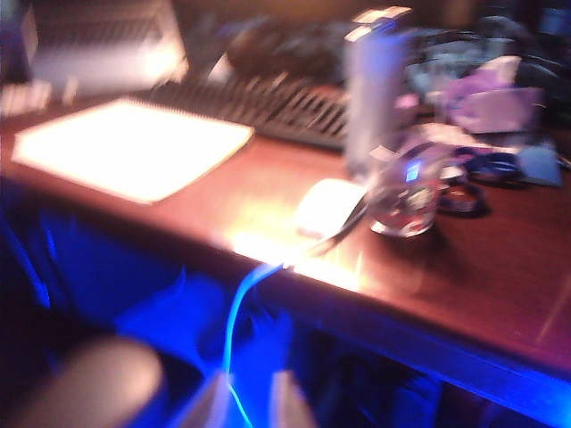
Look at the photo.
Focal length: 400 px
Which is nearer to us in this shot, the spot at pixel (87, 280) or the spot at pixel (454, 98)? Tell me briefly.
The spot at pixel (454, 98) sits closer.
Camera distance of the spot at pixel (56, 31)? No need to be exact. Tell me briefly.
It's about 0.90 meters away.
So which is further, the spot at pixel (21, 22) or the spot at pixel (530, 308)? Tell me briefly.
The spot at pixel (21, 22) is the more distant one.
